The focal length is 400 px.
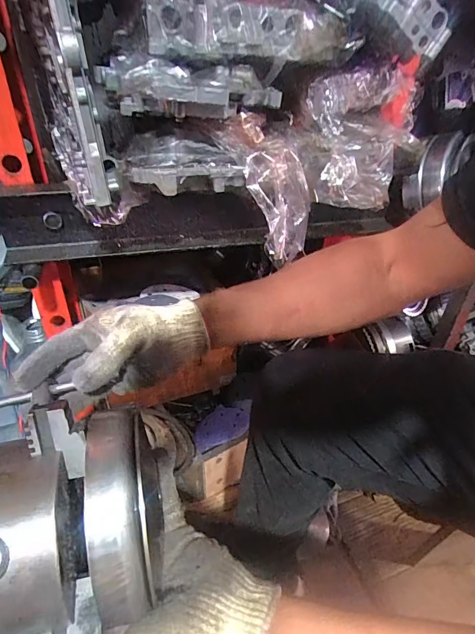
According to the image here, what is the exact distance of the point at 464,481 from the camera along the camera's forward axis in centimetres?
39.3

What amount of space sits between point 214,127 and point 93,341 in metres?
0.279

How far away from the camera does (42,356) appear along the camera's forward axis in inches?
14.06

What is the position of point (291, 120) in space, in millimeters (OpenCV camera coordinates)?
(76, -278, 564)

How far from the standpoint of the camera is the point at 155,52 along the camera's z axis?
433 mm

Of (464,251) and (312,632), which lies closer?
(312,632)

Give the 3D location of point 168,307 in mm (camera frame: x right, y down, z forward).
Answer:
(-69, -9, 401)

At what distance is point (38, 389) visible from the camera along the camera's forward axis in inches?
14.06

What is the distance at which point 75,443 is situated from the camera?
0.862ft

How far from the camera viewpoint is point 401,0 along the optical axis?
447mm

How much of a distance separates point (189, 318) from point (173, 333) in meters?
0.026

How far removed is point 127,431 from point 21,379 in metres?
0.124

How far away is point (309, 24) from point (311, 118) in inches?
4.32

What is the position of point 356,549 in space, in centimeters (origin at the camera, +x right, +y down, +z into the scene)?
(22.9, 44.5, 76.5)

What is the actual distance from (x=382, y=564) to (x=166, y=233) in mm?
719

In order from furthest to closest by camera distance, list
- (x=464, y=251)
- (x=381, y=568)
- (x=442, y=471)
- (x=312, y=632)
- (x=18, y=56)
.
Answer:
(x=381, y=568)
(x=18, y=56)
(x=442, y=471)
(x=464, y=251)
(x=312, y=632)

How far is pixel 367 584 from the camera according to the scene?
72.9 cm

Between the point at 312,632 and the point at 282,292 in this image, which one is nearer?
the point at 312,632

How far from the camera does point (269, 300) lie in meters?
0.419

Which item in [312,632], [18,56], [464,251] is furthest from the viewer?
[18,56]

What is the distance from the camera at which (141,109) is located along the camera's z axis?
437 mm

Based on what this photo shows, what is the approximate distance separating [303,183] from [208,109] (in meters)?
0.154
